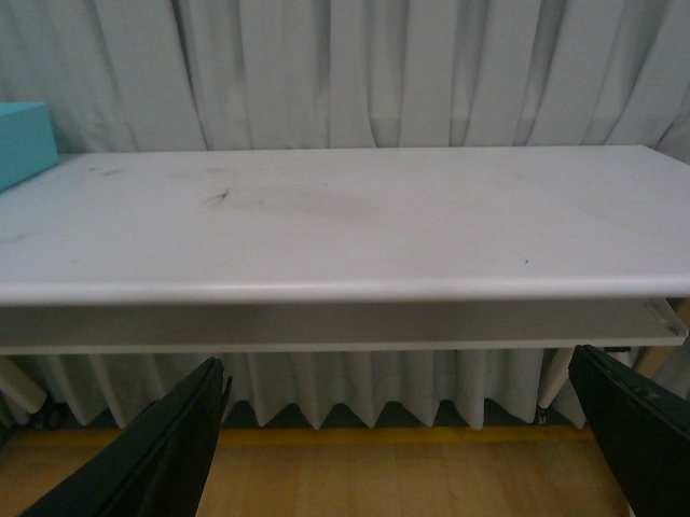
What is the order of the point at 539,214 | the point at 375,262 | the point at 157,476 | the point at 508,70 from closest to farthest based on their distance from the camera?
the point at 157,476 → the point at 375,262 → the point at 539,214 → the point at 508,70

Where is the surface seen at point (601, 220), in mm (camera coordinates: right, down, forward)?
(315, -54, 526)

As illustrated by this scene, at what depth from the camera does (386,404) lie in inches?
38.66

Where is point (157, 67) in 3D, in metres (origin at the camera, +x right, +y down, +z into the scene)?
(-0.288, -0.302, 0.654)

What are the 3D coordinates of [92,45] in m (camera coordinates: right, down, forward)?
(-0.398, -0.343, 0.667)

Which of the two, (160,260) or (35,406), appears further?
(35,406)

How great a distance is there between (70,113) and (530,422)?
1.094 meters

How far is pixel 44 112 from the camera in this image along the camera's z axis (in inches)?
27.13

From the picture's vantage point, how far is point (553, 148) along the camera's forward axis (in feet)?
2.551

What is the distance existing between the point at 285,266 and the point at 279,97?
35.3 cm

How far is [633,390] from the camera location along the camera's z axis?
8.1 cm

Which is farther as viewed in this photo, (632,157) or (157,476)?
(632,157)

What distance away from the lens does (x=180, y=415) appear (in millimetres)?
79

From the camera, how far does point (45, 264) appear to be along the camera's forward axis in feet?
1.514

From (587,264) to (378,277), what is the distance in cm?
21.6

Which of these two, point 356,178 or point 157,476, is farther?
point 356,178

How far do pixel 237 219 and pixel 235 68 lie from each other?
0.942 ft

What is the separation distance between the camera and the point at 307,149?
2.394 ft

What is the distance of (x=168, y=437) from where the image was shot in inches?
2.91

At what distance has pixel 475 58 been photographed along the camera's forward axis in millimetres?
682

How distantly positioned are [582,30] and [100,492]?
2.601 feet

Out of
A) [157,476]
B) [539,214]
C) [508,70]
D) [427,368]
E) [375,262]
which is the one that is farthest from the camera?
[427,368]

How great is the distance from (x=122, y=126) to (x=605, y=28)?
784mm
